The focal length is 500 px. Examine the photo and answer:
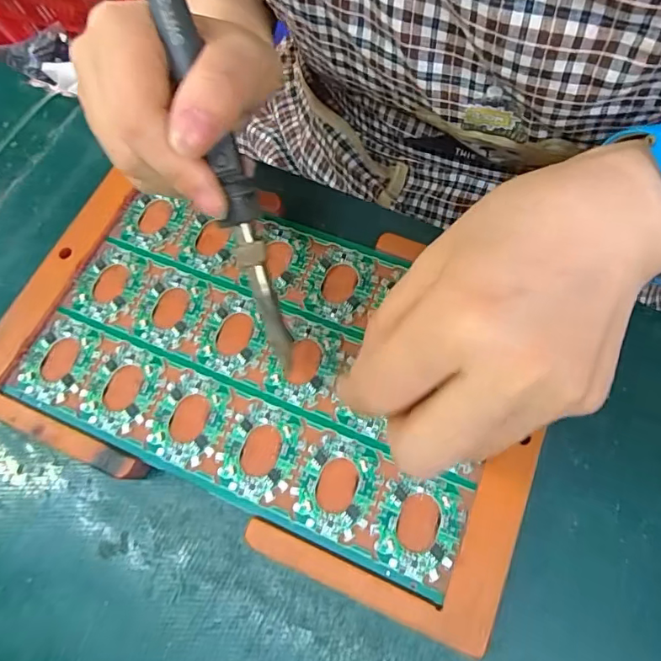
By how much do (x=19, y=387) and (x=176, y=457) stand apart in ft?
0.262

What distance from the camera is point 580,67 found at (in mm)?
158

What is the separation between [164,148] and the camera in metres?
0.169

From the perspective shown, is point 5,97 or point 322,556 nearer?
point 322,556

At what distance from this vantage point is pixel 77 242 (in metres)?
0.257

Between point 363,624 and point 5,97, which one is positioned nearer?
point 363,624

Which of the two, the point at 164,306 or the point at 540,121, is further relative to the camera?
the point at 164,306

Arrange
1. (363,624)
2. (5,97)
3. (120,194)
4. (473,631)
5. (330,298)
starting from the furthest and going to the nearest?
(5,97)
(120,194)
(330,298)
(363,624)
(473,631)

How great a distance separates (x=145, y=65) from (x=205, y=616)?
0.204 m

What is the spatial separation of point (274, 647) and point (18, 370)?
6.23 inches

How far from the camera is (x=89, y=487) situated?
0.236 meters

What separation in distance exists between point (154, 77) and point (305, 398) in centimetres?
13.6

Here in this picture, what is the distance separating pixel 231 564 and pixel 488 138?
0.695 feet

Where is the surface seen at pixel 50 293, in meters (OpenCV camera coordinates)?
(-0.129, -0.020, 0.250)

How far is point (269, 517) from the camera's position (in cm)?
21.1

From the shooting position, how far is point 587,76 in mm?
159

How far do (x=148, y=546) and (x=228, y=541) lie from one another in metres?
0.032

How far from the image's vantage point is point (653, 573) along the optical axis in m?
0.196

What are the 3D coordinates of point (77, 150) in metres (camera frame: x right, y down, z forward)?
(-0.144, -0.106, 0.294)

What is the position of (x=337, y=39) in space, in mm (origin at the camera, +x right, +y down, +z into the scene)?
(3, -133, 213)

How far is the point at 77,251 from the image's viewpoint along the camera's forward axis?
0.256 m

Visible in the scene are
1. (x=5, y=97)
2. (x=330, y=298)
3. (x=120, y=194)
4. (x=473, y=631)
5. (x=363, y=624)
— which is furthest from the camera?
(x=5, y=97)

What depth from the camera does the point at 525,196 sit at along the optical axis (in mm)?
155
